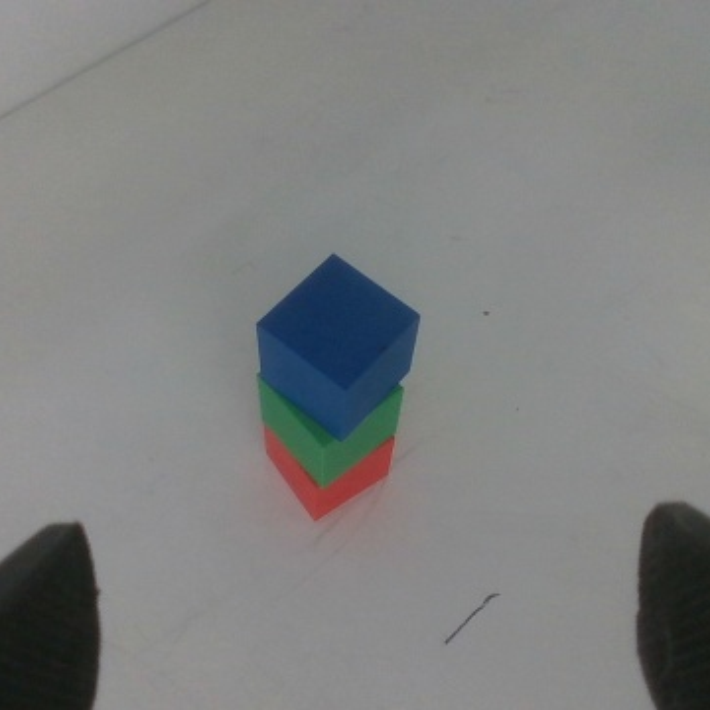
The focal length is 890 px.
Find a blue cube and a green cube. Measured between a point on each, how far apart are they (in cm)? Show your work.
Blue cube: at (338, 328), depth ≈ 37.6 cm
Green cube: at (326, 454), depth ≈ 41.1 cm
Offset across the image ≈ 5.7 cm
Depth offset = 41.1 - 37.6 = 3.5 cm
Distance = √(offset across the image² + depth offset²) = √(5.7² + 3.5²) = 6.7 cm
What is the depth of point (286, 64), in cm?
70.9
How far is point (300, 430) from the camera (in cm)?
41.4
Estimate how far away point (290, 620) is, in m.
0.47
